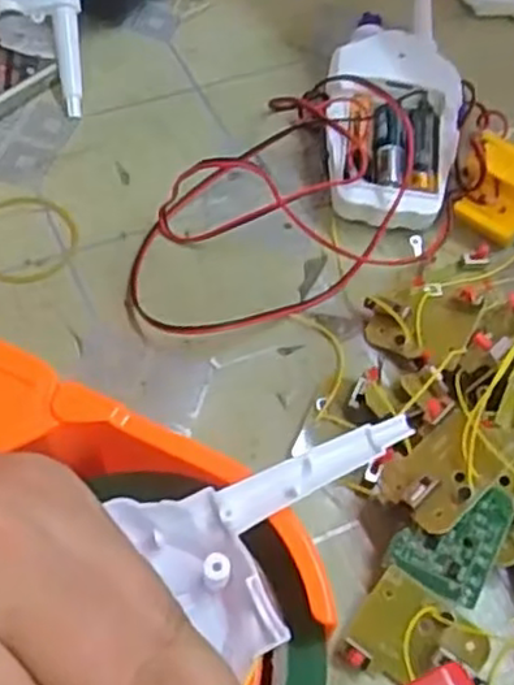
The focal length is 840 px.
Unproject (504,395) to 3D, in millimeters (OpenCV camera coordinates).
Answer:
(93, 20, 313)

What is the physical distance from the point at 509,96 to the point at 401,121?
0.097 metres

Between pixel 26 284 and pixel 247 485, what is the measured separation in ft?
0.577

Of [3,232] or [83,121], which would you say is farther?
[83,121]

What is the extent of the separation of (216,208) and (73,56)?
4.45 inches

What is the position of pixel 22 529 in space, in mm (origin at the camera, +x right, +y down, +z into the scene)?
(-43, 34, 153)

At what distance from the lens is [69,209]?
38.6cm

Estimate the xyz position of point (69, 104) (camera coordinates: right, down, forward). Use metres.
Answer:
(-0.094, -0.119, 0.421)

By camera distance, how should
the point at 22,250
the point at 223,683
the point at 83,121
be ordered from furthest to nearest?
the point at 83,121 > the point at 22,250 > the point at 223,683

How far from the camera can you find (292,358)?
34.8 cm

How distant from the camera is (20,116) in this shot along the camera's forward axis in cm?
42.2

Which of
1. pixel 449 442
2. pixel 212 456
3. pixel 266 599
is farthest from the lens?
pixel 449 442

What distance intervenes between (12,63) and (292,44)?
0.151m

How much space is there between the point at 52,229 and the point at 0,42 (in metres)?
0.133

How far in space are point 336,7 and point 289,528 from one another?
347 millimetres

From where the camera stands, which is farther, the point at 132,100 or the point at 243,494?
the point at 132,100

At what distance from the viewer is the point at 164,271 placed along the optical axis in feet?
1.235

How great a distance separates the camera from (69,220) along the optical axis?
1.257 feet

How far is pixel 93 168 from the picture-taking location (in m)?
0.406

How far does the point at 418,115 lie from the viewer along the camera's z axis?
39.5 centimetres

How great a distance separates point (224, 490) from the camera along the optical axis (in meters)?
0.229

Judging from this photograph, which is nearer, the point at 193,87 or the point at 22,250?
the point at 22,250

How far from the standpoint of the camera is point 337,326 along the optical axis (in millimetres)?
357
